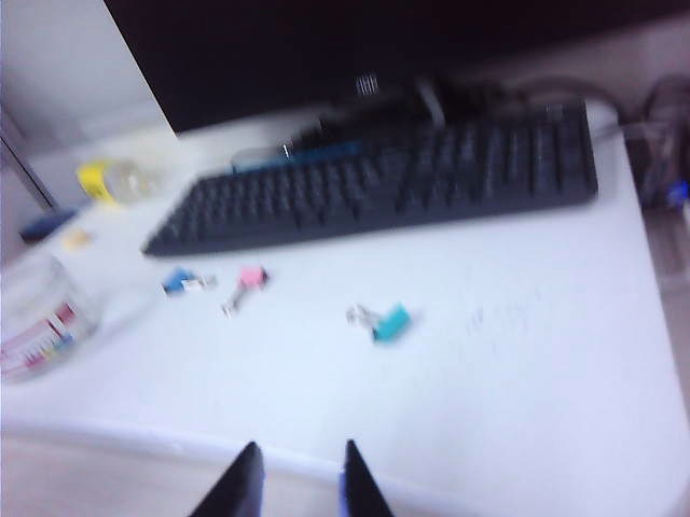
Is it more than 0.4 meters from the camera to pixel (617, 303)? No
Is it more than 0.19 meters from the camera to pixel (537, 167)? Yes
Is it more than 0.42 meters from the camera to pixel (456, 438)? No
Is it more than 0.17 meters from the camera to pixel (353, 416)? Yes
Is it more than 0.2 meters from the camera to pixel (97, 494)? Yes
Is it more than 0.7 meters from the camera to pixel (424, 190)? No
